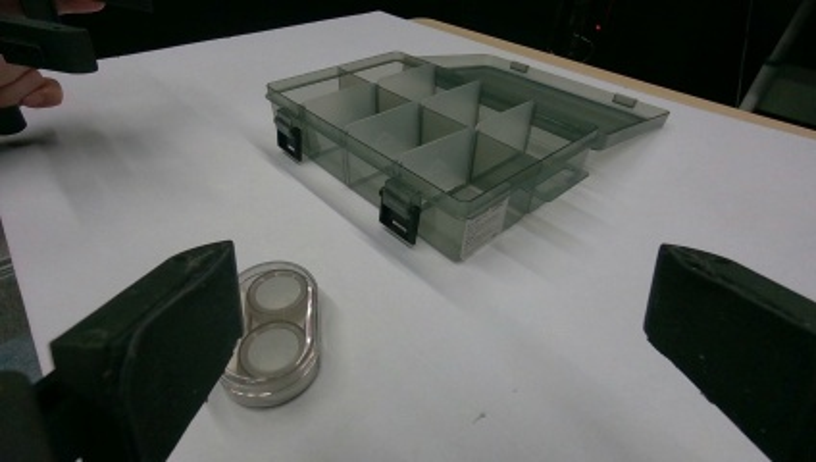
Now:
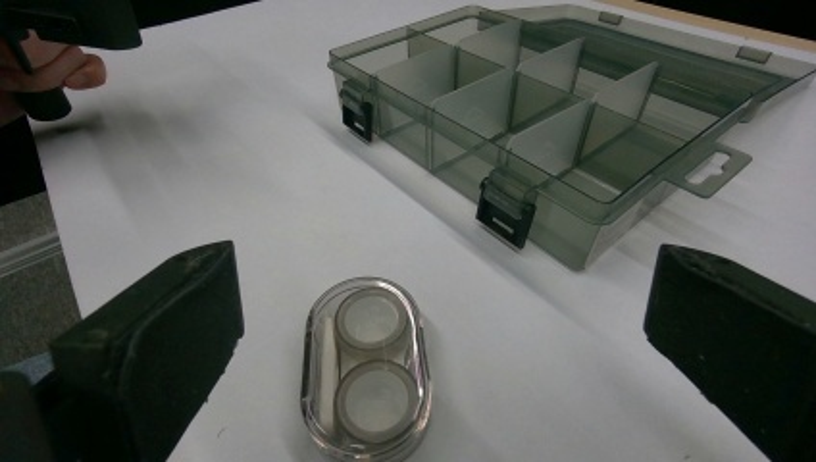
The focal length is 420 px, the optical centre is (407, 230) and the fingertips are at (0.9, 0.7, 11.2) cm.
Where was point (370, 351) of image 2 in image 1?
[273, 315]
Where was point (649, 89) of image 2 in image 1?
[530, 123]
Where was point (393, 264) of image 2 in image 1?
[306, 255]
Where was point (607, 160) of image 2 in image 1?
[493, 178]
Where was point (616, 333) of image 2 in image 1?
[479, 308]
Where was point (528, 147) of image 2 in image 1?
[417, 162]
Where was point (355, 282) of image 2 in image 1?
[268, 265]
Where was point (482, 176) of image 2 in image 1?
[381, 185]
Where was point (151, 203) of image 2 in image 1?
[98, 207]
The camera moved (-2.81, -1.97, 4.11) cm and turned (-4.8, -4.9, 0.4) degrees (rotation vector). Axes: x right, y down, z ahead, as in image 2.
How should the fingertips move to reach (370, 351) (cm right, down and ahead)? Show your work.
Match in image 1: (273, 315)
Lens distortion: small
Corrected for the turn = (273, 315) rotated by (4.8, 4.9, -0.4) degrees = (314, 278)
Disparity in y = 278 - 351 = -73 px
Pixels from centre = 278 - 230 = 48 px
Depth = (focal length * move down - pixels from centre * move ahead) / disparity = (420 * (-1.97) - 48 * 4.11) / (-73) = (-827.4 - 197.28) / (-73) = -1024.68 / (-73) = 14.0 cm
Right of the camera = (x - centre x) * depth / focal length = (370 - 407) * 14.0 / 420 = -1.2 cm
Down from the camera = (y - centre y) * depth / focal length = (351 - 230) * 14.0 / 420 = 4.0 cm
Offset = (right, down, depth) - fingertips = (-1.2, 4.0, 14.0) - (0.9, 0.7, 11.2) = (-2.1, 3.3, 2.8) cm
Between the fingers? no
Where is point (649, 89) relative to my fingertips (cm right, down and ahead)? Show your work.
Match in image 1: (530, 123)
Lens distortion: small
Corrected for the turn = (530, 123) rotated by (4.8, 4.9, -0.4) degrees = (573, 80)
Disparity in x = 573 - 649 = -76 px
Pixels from centre = 573 - 407 = 166 px
Depth = (focal length * move right - pixels from centre * move ahead) / disparity = (420 * (-2.81) - 166 * 4.11) / (-76) = (-1180.2 - 682.26) / (-76) = -1862.46 / (-76) = 24.5 cm
Right of the camera: about 14.3 cm
Down from the camera: about -8.3 cm
Offset = (right, down, depth) - fingertips = (14.3, -8.3, 24.5) - (0.9, 0.7, 11.2) = (13.4, -9.0, 13.3) cm
Between the fingers? no
